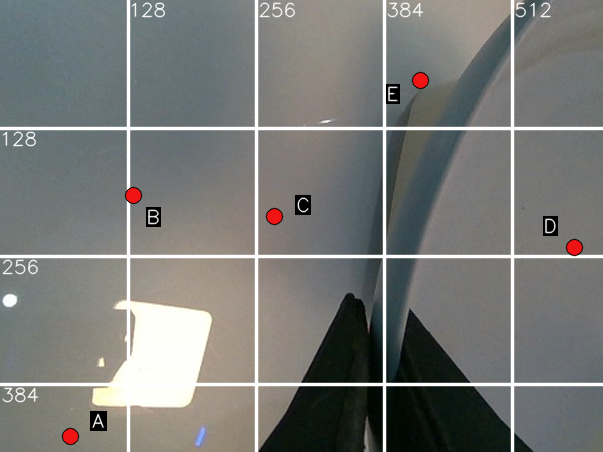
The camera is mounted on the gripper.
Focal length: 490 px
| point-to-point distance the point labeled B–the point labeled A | 17 cm |
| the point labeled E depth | 49 cm |
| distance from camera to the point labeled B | 35 cm |
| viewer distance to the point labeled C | 41 cm |
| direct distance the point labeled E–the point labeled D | 38 cm |
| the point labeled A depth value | 34 cm |
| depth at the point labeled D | 14 cm |
